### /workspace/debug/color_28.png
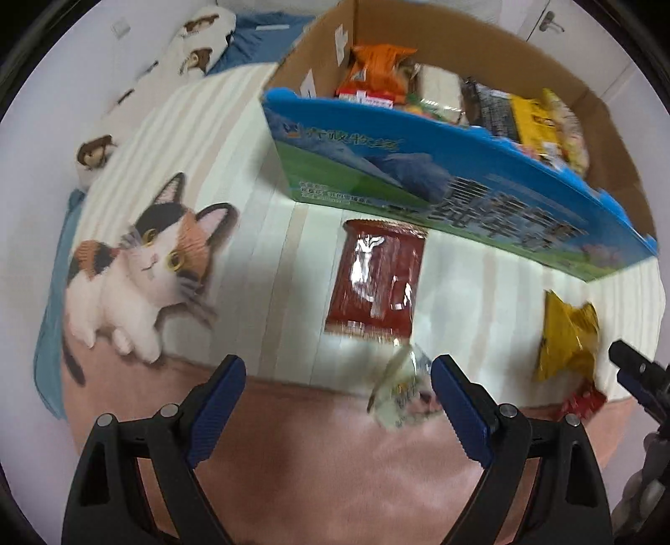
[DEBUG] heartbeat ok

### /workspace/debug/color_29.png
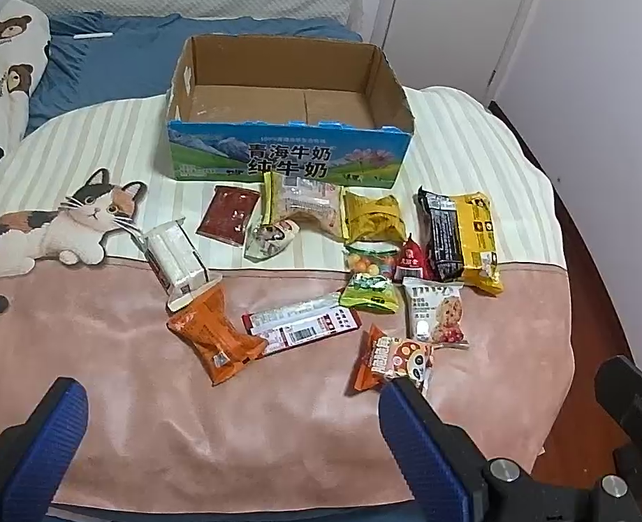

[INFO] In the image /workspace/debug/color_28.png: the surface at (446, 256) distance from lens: 18.6 cm
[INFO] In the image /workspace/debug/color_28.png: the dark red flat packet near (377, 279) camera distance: 18.5 cm
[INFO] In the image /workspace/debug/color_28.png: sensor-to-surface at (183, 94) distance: 21.5 cm
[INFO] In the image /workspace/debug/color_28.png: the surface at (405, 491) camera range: 16.6 cm
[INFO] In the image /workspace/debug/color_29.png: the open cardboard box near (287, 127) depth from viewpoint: 51.7 cm
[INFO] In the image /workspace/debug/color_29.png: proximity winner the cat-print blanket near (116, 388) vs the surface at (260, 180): The cat-print blanket near (116, 388)
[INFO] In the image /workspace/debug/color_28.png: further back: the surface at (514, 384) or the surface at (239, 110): The surface at (239, 110)
